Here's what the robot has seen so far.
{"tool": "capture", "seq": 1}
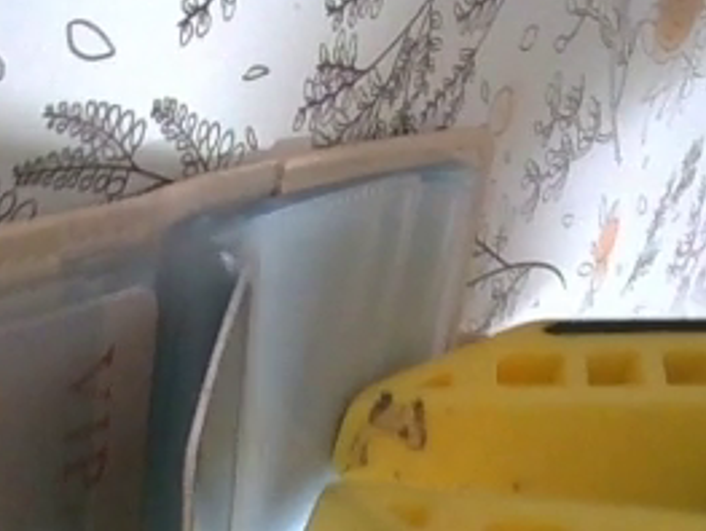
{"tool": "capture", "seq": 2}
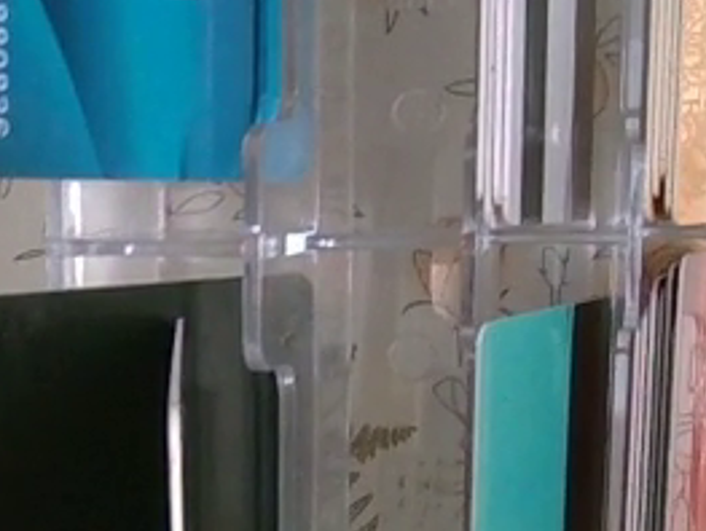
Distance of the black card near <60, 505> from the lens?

It's roughly 10.3 centimetres from the lens.

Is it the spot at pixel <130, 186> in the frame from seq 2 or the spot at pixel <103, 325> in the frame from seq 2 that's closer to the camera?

That's the spot at pixel <103, 325> in the frame from seq 2.

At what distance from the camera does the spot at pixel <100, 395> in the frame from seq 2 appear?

Maybe 10.6 centimetres.

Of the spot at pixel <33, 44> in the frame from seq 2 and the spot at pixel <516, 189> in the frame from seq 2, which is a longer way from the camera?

It would be the spot at pixel <516, 189> in the frame from seq 2.

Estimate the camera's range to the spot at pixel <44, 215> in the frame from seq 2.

It's about 20.8 centimetres away.

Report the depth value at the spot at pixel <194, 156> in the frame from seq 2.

It's roughly 12.1 centimetres from the lens.

